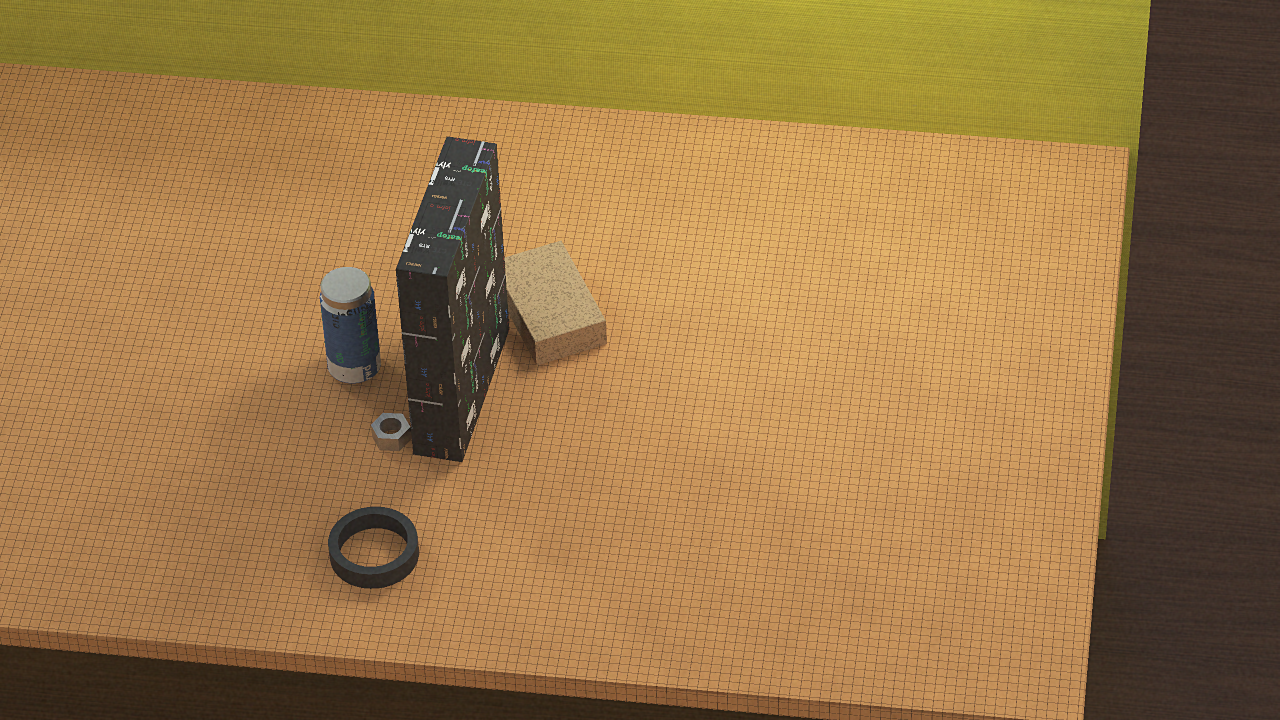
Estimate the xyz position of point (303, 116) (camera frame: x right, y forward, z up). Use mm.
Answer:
(-406, 5098, 294)

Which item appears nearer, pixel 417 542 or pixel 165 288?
pixel 417 542

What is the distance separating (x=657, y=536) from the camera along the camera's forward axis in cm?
462.3

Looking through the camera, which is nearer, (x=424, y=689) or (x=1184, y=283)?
(x=424, y=689)

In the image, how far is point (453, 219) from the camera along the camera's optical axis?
454.9 centimetres

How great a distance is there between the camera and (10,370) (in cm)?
482.0

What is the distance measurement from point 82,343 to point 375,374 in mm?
345

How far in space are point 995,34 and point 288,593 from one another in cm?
107.2

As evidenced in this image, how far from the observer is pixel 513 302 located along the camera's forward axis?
15.815 ft

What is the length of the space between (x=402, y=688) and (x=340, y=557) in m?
0.84

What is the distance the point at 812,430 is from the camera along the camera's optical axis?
4.72 metres

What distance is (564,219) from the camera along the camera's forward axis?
16.291 ft

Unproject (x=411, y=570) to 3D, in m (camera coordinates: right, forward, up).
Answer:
(-0.248, 4.596, -0.229)

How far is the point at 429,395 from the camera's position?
15.209 feet

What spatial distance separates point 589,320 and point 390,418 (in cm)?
25.7

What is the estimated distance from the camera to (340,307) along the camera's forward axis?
4699mm

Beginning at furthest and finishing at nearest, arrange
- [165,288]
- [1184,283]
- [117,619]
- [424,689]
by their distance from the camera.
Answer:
[1184,283], [424,689], [165,288], [117,619]
